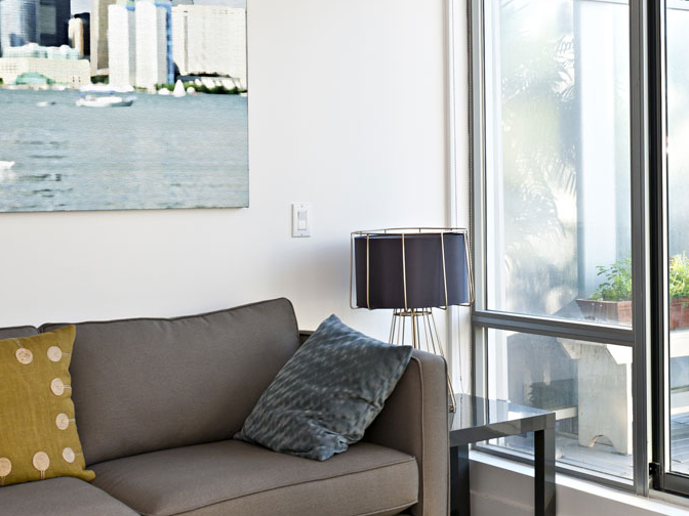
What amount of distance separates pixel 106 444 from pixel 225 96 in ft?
3.86

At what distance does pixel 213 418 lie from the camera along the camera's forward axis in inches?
141

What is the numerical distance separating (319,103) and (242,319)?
0.83 m

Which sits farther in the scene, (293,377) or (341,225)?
(341,225)

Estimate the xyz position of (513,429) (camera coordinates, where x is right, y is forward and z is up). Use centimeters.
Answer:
(51, 364, -52)

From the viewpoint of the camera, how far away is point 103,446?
135 inches

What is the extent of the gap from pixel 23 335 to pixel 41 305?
222mm

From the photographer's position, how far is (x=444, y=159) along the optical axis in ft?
14.5

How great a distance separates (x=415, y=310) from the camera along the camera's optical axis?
390 cm

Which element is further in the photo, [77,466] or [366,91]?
[366,91]

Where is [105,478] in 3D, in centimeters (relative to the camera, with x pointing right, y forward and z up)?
(-59, 323, -56)

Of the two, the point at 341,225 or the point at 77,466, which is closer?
the point at 77,466

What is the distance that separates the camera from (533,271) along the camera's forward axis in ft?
13.6

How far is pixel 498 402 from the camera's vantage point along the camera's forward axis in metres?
3.98

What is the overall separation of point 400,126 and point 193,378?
1.25 metres

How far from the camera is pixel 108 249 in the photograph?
381cm

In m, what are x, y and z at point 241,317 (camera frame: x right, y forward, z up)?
(-0.30, 3.77, -0.18)

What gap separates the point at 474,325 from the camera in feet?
14.5

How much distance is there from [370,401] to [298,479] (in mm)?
322

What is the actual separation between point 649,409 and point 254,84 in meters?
1.64

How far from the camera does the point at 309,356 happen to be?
352 centimetres
